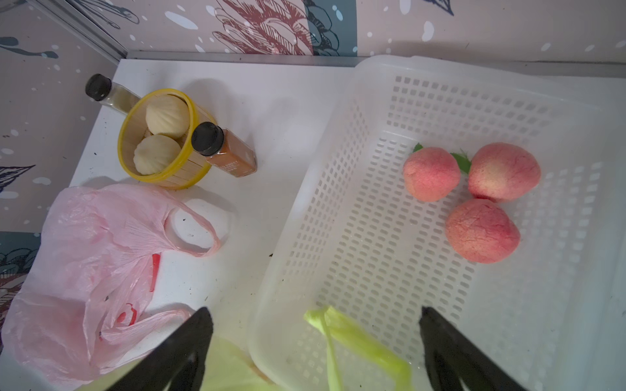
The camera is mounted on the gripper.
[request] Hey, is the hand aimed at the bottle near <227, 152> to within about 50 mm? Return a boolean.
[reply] False
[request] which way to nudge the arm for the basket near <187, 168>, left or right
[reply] Hmm, left.
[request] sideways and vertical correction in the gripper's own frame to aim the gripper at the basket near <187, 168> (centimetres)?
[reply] It's 22.0 cm to the left and 4.6 cm down.
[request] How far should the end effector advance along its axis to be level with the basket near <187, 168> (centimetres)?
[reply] About 29.1 cm along the axis.
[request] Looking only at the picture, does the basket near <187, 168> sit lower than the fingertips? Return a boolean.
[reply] False.
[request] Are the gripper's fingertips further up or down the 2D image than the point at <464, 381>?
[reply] In the 2D image, the gripper's fingertips appear further up.
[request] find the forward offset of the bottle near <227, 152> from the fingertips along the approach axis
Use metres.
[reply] About 0.239 m along the axis.
